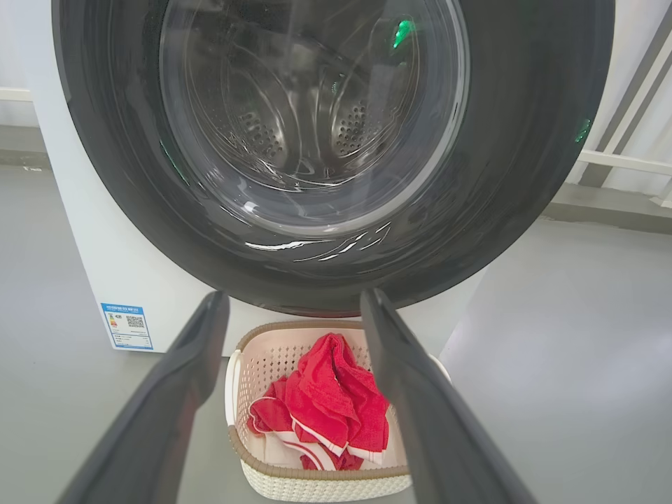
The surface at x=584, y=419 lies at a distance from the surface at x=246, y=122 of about 0.829 m.
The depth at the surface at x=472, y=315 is 0.924 m.
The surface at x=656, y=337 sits 0.972 m from the camera.
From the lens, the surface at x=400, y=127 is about 0.429 m away.
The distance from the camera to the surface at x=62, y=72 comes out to 0.330 m.
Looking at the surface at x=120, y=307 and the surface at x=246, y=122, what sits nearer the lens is the surface at x=246, y=122.
